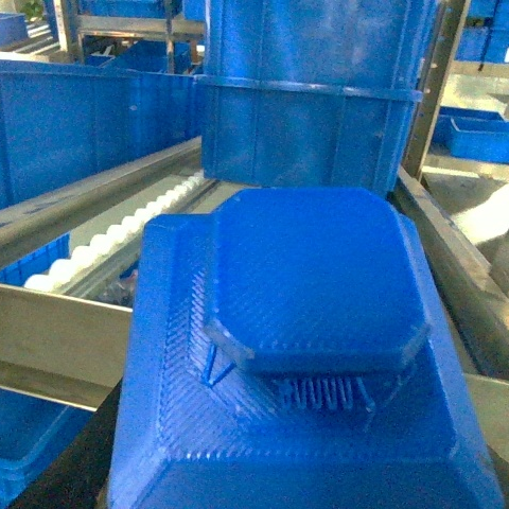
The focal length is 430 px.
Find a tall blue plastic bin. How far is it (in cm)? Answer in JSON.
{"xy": [308, 97], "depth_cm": 66.1}
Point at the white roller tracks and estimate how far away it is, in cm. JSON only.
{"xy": [120, 238], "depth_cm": 49.1}
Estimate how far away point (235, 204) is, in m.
0.071
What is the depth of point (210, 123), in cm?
71.9
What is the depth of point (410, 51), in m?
0.603
